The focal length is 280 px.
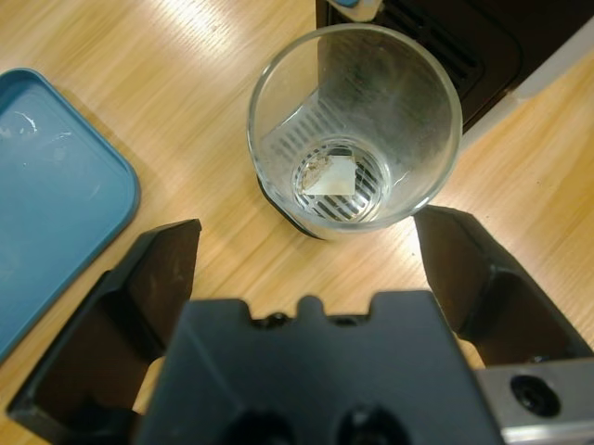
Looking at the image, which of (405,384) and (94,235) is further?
(94,235)

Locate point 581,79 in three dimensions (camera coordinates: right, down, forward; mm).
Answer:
(214, -124, 202)

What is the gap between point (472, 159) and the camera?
20.0 centimetres

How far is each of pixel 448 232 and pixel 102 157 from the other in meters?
0.24

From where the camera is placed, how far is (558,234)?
19.2cm

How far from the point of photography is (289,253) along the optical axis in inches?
7.84

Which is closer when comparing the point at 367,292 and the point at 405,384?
the point at 405,384

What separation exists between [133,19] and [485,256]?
0.30 meters

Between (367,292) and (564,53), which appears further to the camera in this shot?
(367,292)

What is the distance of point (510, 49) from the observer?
3.05 inches

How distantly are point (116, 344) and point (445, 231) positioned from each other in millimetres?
107

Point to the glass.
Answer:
(355,130)

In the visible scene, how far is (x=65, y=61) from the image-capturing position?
219 mm

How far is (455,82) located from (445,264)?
0.222ft

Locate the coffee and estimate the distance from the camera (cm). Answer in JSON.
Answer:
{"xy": [329, 173], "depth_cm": 17.2}

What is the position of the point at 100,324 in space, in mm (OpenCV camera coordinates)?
(-52, 21, 70)

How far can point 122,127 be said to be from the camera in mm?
212

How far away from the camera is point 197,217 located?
0.668ft

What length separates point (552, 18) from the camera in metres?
0.06
